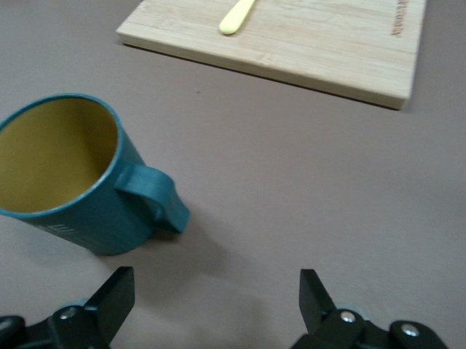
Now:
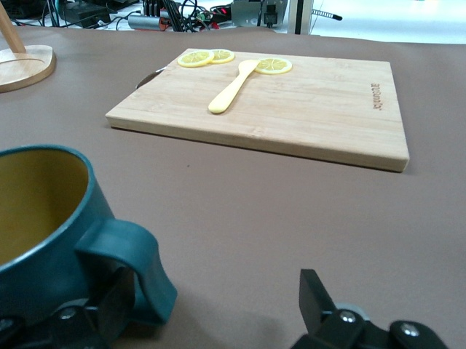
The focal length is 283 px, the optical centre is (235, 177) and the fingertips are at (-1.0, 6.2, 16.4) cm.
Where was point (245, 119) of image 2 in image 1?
[255, 43]
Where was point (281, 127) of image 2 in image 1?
[290, 55]
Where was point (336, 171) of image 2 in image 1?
[338, 106]
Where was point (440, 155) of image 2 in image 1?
[444, 93]
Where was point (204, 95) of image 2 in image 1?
[216, 9]
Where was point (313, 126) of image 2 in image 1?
[323, 55]
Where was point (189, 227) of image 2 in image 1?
[199, 154]
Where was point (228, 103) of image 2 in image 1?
[240, 22]
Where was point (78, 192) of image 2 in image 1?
[108, 139]
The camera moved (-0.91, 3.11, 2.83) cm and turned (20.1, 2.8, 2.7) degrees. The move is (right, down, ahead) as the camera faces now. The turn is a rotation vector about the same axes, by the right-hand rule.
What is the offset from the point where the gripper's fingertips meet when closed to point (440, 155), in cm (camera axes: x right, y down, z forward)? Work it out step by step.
Match in image 1: (444, 93)
Lens distortion: small
With the camera's turn undone = (444, 93) rotated by (-20.1, -2.8, -2.7) degrees = (413, 187)
Parallax in y = 187 - 155 = 32 px
Pixels from centre = 187 - 177 = 10 px
Depth = (focal length × move down - pixels from centre × move ahead) / parallax = (283 × 3.11 - 10 × 2.83) / 32 = (880.13 - 28.3) / 32 = 851.83 / 32 = 26.6 cm
Right of the camera ≈ 19.6 cm
Down from the camera ≈ -2.1 cm
From the fingertips = (right, down, depth) - fingertips = (19.6, -2.1, 26.6) - (-1.0, 6.2, 16.4) = (20.6, -8.3, 10.2) cm
Between the fingers? no
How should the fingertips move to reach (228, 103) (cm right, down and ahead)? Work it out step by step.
Match in image 1: (240, 22)
Lens distortion: small
With the camera's turn undone = (240, 22) rotated by (-20.1, -2.8, -2.7) degrees = (222, 134)
Parallax in y = 134 - 103 = 31 px
Pixels from centre = 134 - 177 = -43 px
Depth = (focal length × move down - pixels from centre × move ahead) / parallax = (283 × 3.11 - (-43) × 2.83) / 31 = (880.13 - (-121.69)) / 31 = 1001.82 / 31 = 32.3 cm
Right of the camera = (x - centre x) × depth / focal length = (228 - 235) × 32.3 / 283 = -0.8 cm
Down from the camera = (y - centre y) × depth / focal length = (103 - 177) × 32.3 / 283 = -8.4 cm
From the fingertips = (right, down, depth) - fingertips = (-0.8, -8.4, 32.3) - (-1.0, 6.2, 16.4) = (0.2, -14.6, 15.9) cm
Between the fingers? no
